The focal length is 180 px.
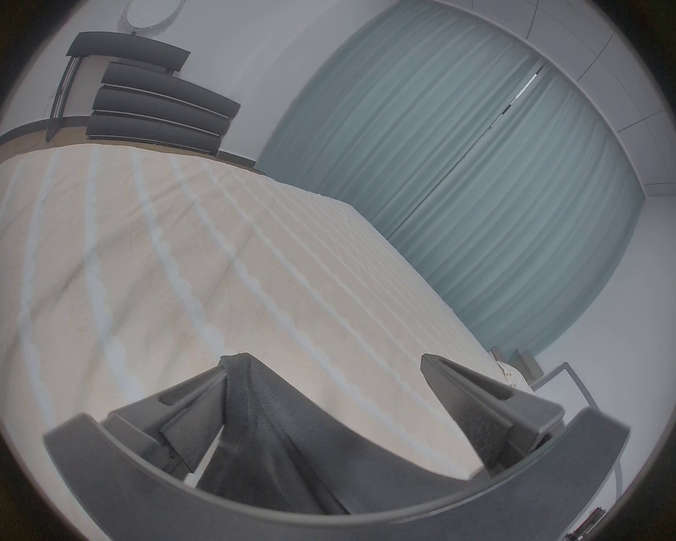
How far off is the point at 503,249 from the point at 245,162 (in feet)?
8.232

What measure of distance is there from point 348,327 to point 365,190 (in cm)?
131.4

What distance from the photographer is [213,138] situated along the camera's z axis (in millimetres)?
1230

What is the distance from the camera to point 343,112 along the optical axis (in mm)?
1266

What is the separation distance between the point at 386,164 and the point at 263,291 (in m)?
1.397

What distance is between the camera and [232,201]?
28.7 centimetres

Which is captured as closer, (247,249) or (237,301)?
(237,301)

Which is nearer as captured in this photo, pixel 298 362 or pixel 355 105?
pixel 298 362

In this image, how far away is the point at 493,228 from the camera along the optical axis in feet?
3.362

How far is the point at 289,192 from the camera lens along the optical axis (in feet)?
1.778

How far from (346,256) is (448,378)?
1.294 ft

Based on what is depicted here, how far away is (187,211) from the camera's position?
0.650ft

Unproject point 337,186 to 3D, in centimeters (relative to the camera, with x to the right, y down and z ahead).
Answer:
(0.5, -69.4, 143.3)

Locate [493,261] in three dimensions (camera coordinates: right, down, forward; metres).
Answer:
(1.123, -0.060, 1.066)

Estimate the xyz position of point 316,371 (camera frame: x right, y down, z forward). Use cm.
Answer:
(-2.1, 10.4, 17.3)

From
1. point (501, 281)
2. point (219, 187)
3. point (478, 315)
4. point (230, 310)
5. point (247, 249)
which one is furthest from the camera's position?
point (478, 315)

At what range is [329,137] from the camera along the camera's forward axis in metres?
1.367

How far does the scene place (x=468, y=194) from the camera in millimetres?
1051

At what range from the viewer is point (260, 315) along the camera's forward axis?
0.178 meters

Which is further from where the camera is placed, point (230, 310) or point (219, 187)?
point (219, 187)

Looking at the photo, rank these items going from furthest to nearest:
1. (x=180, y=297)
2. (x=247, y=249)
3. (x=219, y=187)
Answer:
1. (x=219, y=187)
2. (x=247, y=249)
3. (x=180, y=297)

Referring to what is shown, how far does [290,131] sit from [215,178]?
5.584 ft

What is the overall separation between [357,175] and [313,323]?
4.608 feet
